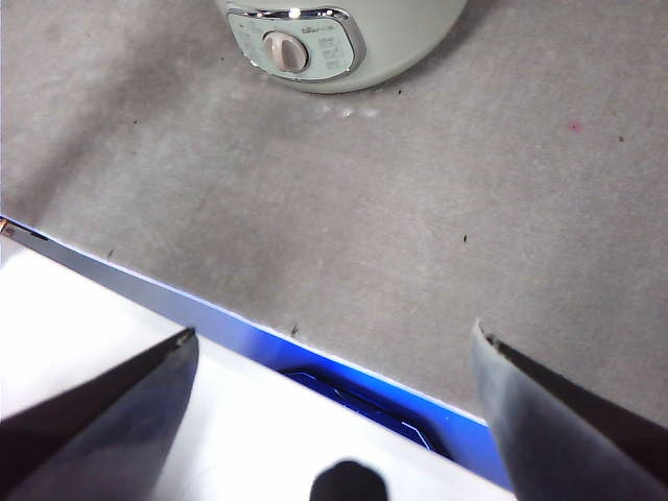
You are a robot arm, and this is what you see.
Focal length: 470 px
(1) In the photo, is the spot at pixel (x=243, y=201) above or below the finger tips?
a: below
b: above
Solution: b
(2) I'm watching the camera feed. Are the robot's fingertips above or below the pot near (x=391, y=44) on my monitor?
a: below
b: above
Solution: a
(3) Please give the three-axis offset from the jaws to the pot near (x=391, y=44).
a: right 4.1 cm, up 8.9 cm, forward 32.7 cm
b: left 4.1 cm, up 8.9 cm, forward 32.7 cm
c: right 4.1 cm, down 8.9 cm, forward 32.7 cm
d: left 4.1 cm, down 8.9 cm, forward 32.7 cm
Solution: a
